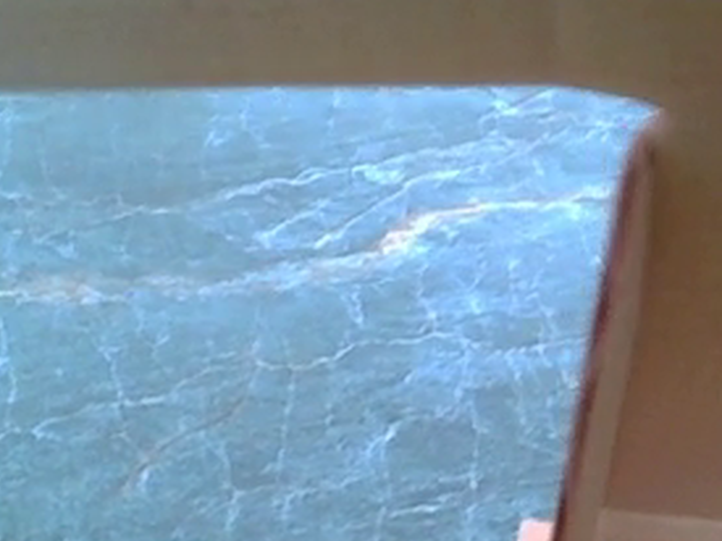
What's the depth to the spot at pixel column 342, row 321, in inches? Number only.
8.9

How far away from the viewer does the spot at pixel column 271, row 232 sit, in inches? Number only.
10.0

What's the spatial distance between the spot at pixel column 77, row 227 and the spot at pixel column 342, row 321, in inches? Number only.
2.9

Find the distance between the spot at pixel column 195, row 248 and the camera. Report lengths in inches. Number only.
9.9

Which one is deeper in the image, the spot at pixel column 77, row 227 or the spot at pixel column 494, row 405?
spot at pixel column 77, row 227

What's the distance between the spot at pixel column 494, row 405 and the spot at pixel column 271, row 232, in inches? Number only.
3.1

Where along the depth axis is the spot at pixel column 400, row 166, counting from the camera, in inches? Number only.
10.8

